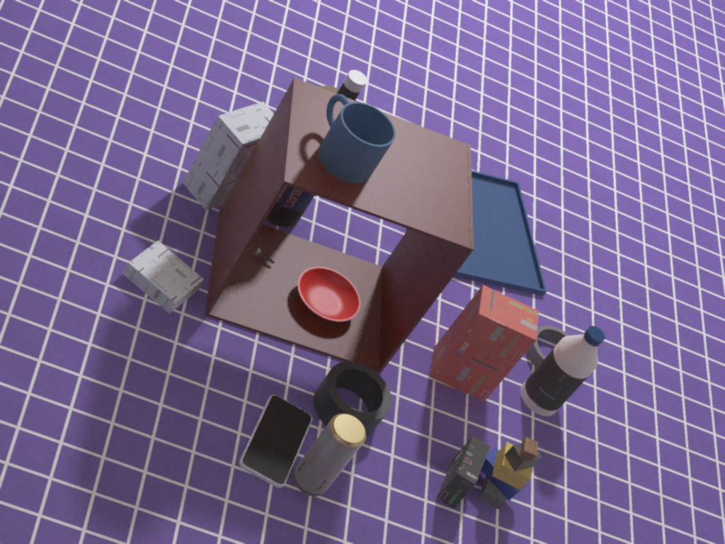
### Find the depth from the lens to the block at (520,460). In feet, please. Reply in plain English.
The z-distance from the camera to the block at (520,460) is 7.1 ft.

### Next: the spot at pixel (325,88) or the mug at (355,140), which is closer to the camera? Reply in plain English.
Of the spot at pixel (325,88) and the mug at (355,140), nearest the camera position is the mug at (355,140).

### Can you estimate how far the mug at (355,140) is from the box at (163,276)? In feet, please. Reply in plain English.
The segment joining the box at (163,276) and the mug at (355,140) has a length of 1.2 ft.

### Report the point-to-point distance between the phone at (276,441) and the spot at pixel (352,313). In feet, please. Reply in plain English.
The direct distance between the phone at (276,441) and the spot at pixel (352,313) works out to 1.0 ft.

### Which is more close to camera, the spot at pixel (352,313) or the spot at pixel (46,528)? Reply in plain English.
Between the spot at pixel (46,528) and the spot at pixel (352,313), the nearer to the camera turns out to be the spot at pixel (46,528).

